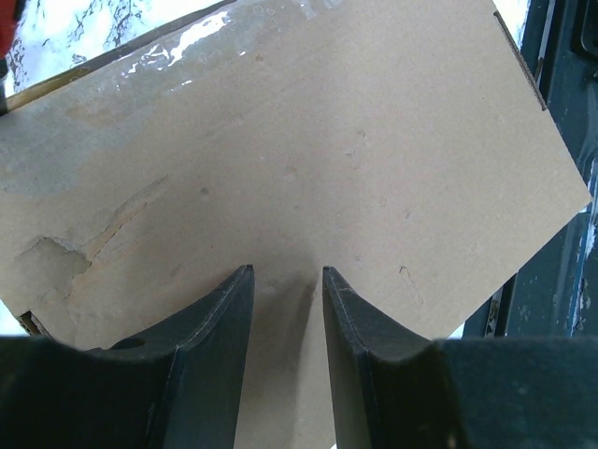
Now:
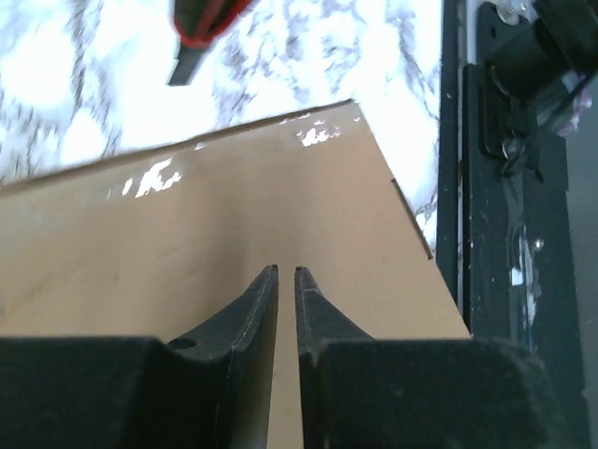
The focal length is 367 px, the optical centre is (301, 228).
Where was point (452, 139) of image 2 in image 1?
[540, 27]
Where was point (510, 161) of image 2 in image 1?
out of view
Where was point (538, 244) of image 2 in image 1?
out of view
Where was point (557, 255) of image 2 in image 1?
out of view
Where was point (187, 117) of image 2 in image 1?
out of view
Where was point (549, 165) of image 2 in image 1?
out of view
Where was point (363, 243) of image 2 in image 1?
[436, 121]
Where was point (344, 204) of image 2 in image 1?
[419, 67]
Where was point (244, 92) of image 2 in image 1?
out of view
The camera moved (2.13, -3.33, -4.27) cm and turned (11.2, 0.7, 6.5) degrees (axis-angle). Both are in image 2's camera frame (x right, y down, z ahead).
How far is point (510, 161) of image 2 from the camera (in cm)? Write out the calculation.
In image 1: out of view, so can't triangulate
Depth by eye ≈ 36.6 cm
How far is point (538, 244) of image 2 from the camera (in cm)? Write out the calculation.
In image 1: out of view, so can't triangulate
Depth by eye ≈ 35.6 cm
